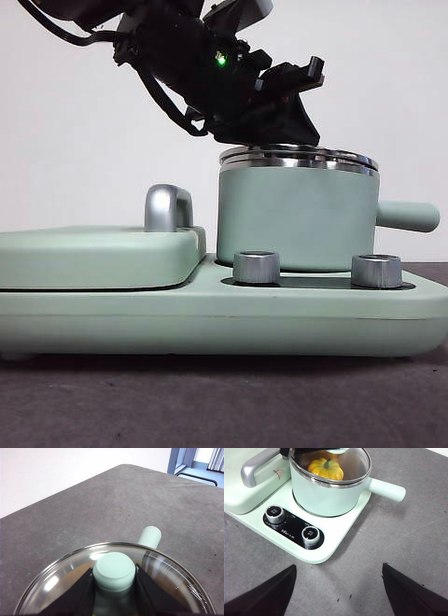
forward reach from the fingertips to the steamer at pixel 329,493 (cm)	17.6
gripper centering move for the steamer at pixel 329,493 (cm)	left by 1.7; up by 3.4
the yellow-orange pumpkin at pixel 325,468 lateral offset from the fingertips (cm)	left by 2.8
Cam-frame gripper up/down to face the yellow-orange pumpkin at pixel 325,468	up
